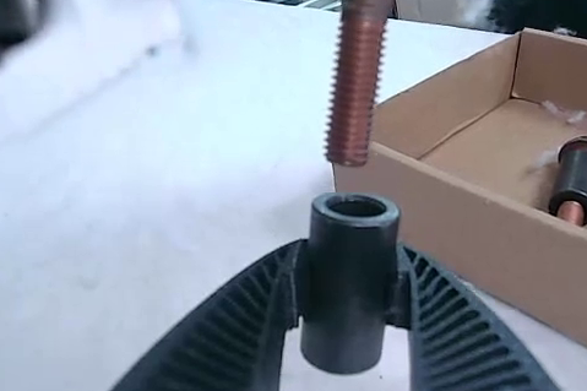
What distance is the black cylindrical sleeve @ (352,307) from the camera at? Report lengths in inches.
Roughly 4.8 inches.
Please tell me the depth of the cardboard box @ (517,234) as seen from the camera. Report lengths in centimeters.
17.5 centimeters from the camera.
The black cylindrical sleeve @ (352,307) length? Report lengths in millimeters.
Roughly 42 millimeters.
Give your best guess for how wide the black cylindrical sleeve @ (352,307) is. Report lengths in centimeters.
Best guess: 1.9 centimeters.
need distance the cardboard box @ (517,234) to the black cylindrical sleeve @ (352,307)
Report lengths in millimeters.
My estimate is 74 millimeters.
